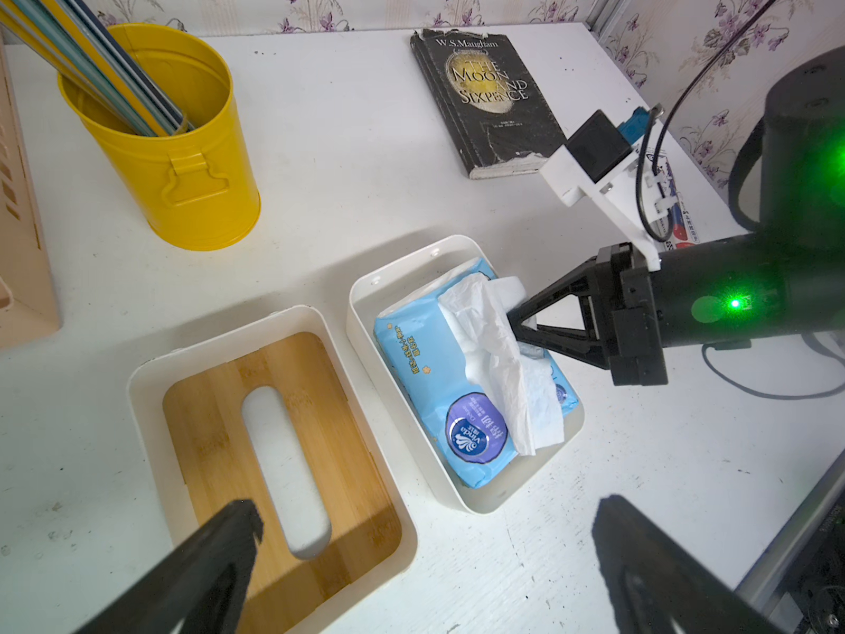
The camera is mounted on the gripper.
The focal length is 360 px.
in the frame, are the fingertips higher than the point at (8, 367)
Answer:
no
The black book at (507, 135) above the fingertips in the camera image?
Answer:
yes
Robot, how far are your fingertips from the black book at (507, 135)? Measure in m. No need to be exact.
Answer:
~0.44 metres
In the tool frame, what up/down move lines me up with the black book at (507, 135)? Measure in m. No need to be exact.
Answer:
up: 0.07 metres
